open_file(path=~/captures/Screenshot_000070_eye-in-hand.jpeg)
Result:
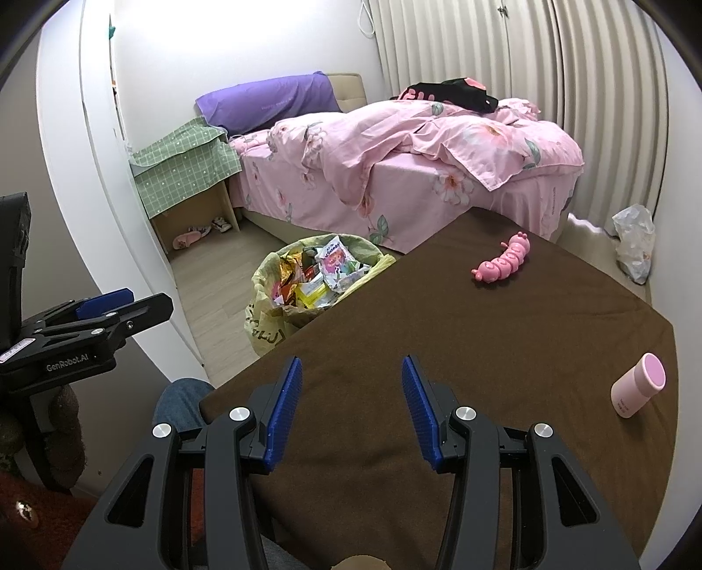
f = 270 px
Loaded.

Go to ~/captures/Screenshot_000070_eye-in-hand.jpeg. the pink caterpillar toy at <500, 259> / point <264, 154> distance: 127 centimetres
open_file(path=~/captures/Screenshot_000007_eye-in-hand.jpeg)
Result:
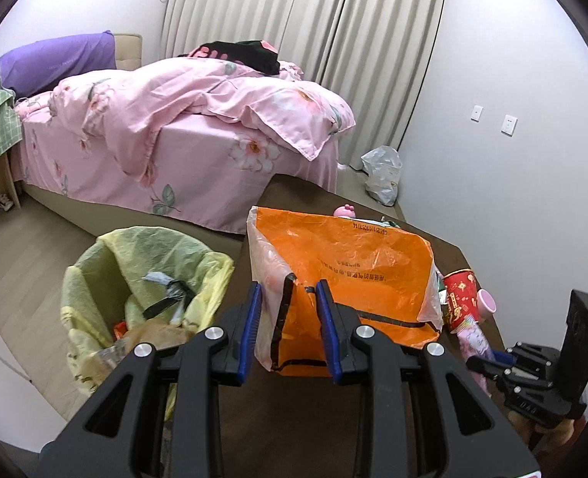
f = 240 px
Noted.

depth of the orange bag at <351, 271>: 16 centimetres
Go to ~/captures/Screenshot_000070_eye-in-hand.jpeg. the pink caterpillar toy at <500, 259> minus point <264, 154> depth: -86 centimetres
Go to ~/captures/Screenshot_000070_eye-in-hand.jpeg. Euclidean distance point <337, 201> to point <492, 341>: 74 centimetres
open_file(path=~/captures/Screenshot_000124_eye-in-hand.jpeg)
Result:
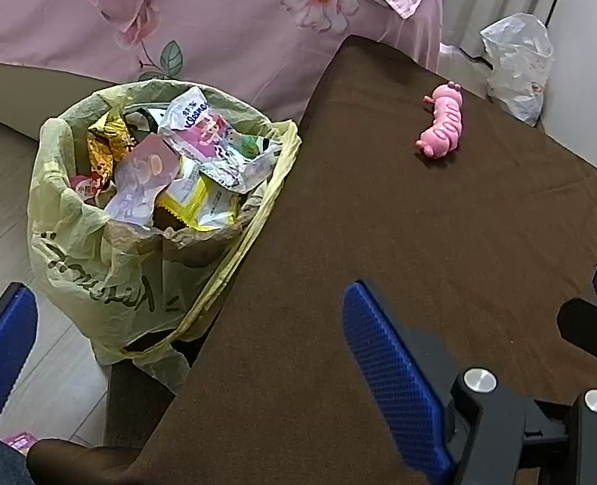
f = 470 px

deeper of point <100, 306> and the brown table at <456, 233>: the brown table at <456, 233>
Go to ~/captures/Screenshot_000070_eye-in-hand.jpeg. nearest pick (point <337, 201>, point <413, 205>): point <413, 205>
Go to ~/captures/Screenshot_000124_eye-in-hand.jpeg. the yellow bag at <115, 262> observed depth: 30 centimetres
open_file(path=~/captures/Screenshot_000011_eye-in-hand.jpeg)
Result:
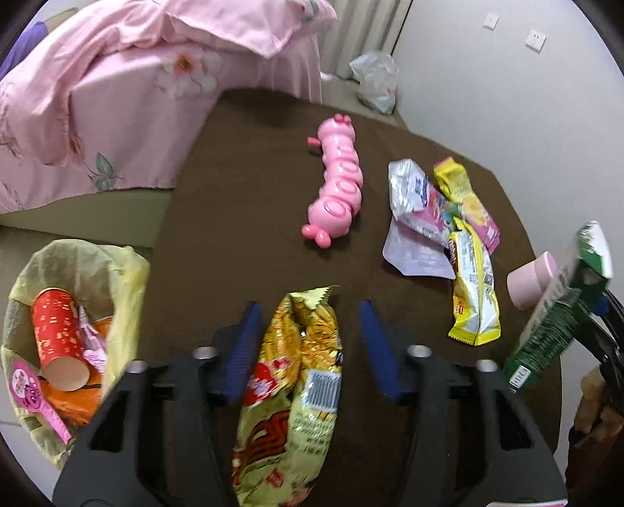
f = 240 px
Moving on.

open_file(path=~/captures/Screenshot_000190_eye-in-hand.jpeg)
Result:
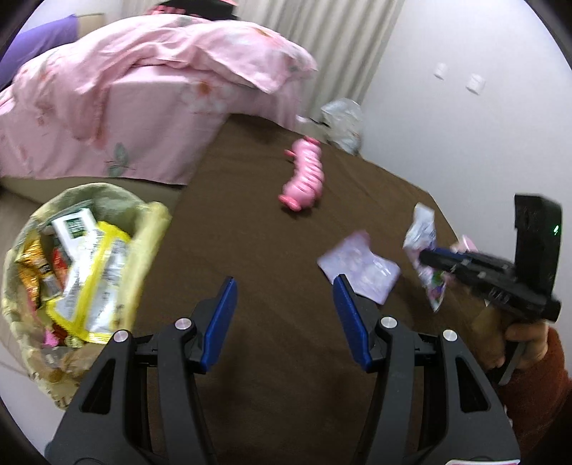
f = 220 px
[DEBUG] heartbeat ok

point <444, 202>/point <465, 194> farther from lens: point <444, 202>
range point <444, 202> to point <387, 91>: 112 centimetres
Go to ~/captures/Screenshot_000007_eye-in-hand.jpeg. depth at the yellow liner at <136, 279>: 26 centimetres
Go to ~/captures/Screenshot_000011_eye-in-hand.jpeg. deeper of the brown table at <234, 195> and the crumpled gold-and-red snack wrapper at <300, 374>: the brown table
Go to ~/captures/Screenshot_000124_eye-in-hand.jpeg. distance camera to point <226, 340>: 26 centimetres
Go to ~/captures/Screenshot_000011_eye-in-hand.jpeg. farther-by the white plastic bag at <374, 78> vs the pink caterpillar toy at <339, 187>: 106 centimetres
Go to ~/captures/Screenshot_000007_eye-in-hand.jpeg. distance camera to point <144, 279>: 27 centimetres
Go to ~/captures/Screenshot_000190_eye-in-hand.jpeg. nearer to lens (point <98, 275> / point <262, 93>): point <98, 275>
